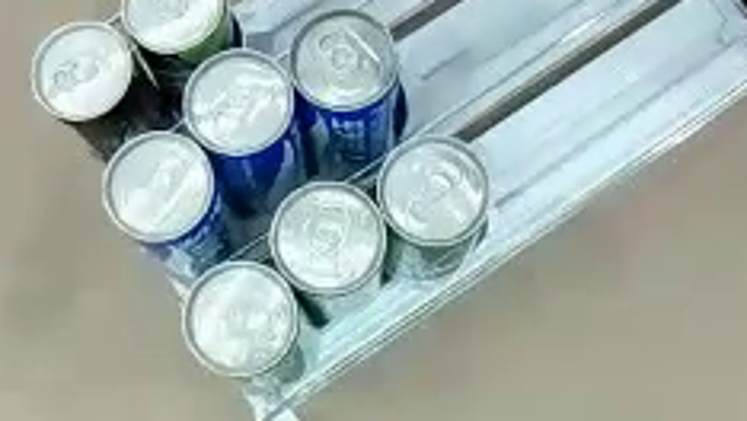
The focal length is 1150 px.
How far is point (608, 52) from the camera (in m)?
0.664
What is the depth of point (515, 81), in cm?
66.2
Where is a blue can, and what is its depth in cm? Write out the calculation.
Pixel: (237, 100)
Opposite edges: (210, 151), (295, 108)
Span in the image = √((295 − 210)² + (151 − 108)²) = 95 px
True span ≈ 4.4 cm
Depth = focal length × true span ÷ span in the image = 1150 × 4.4 ÷ 95 = 53.3 cm
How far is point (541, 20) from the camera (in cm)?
67.0
